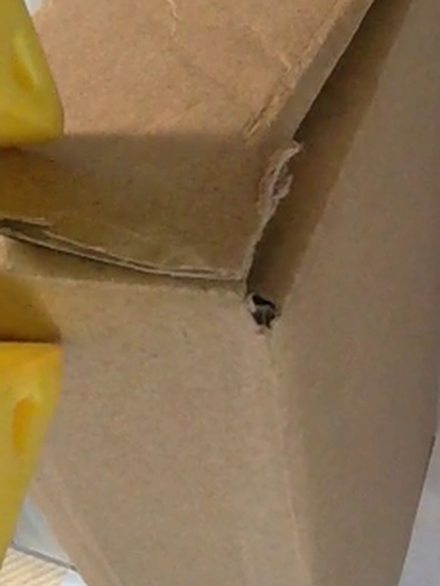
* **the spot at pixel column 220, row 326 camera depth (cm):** 8.3
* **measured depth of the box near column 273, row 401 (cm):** 9.2
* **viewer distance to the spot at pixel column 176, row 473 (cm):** 11.5
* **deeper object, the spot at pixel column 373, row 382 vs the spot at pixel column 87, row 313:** spot at pixel column 373, row 382
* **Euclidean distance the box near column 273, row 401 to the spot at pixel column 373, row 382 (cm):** 6.6
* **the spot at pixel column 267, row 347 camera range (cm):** 8.4
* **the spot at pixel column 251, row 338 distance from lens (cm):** 8.3
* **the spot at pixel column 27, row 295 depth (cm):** 8.9
